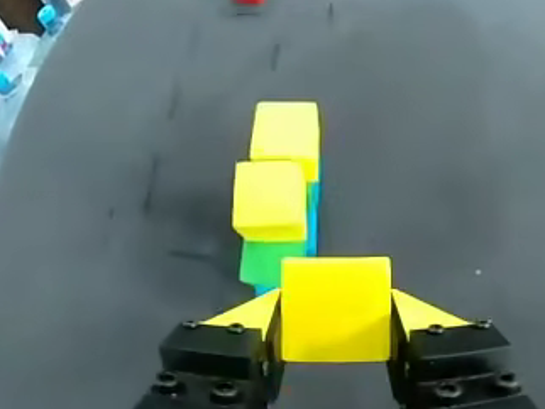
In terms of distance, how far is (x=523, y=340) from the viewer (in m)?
0.19

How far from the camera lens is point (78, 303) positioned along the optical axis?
24.6cm

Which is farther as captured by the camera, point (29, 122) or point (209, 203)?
point (29, 122)

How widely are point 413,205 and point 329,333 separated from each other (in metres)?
0.17

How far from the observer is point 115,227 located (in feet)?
0.86

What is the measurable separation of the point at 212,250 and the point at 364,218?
106 millimetres

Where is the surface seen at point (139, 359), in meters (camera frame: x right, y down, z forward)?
(-0.098, 0.111, 0.226)

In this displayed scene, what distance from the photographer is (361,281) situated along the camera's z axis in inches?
3.96

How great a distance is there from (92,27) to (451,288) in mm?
453

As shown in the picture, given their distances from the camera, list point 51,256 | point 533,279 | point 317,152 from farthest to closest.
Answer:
point 51,256 > point 533,279 > point 317,152

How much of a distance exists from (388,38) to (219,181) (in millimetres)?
195

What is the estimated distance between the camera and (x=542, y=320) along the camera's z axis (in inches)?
7.38

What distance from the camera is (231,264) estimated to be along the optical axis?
240mm

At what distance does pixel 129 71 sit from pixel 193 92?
0.08m

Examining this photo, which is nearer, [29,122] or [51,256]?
[51,256]

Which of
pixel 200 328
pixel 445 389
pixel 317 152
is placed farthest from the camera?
pixel 317 152

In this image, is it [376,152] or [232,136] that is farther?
[232,136]

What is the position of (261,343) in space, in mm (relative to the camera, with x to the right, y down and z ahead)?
(-4, 35, 85)

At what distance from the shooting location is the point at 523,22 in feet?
0.88

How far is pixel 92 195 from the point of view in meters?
0.27

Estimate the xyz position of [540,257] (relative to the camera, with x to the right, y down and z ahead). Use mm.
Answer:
(188, 45, 201)

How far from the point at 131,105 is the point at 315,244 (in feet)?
0.68

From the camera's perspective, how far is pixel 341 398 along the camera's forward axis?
0.656 feet
